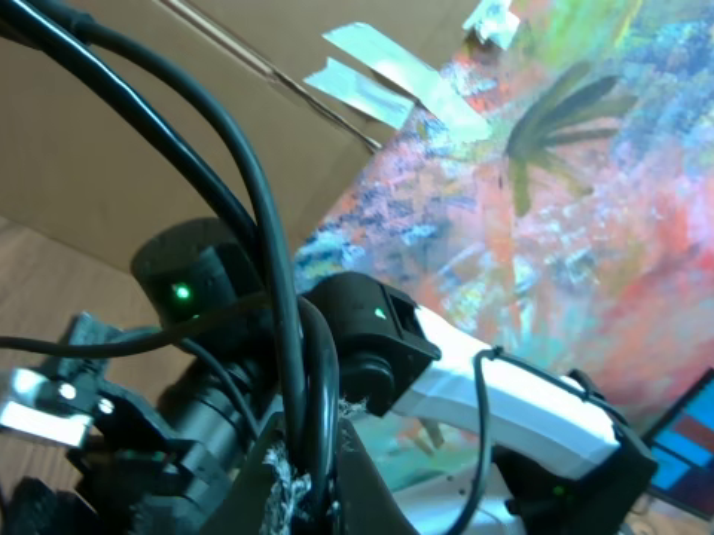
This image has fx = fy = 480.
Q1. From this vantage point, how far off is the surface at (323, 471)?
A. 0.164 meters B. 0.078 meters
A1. B

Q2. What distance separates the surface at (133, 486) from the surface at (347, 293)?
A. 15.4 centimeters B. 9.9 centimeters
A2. A

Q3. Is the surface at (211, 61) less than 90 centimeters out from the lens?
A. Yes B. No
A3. A

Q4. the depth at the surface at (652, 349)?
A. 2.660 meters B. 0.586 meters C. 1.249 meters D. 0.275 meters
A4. C

